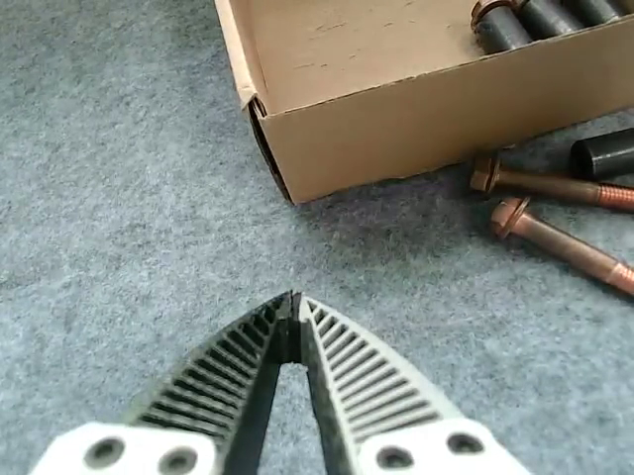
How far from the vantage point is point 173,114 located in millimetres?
241

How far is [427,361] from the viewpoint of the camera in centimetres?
16.1

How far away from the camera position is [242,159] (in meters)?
0.218

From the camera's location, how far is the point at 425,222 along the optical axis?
7.33 inches

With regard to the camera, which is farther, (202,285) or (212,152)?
(212,152)

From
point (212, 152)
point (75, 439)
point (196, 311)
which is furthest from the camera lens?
point (212, 152)

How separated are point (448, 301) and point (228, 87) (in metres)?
0.162

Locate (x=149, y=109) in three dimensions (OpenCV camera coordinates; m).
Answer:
(-0.092, -0.070, 0.246)

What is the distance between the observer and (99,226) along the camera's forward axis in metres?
0.214

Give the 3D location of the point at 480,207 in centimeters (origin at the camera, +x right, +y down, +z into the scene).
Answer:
(6.8, -1.2, 18.5)

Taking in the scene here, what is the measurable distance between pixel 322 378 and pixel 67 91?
0.252m

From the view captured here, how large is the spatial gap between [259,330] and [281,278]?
0.069 m

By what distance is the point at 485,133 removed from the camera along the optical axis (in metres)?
0.180

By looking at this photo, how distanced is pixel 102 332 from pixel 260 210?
3.30 inches

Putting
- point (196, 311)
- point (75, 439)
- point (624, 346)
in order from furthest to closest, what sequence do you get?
point (196, 311), point (624, 346), point (75, 439)

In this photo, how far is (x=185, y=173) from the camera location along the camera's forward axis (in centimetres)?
22.1

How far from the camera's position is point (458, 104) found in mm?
160

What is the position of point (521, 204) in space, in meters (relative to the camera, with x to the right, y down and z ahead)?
(0.075, -0.012, 0.166)

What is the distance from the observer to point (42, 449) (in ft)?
0.558

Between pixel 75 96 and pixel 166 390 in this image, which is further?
pixel 75 96

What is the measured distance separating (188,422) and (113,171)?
0.586ft

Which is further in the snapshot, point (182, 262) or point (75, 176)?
point (75, 176)

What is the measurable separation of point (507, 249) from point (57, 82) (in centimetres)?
26.8
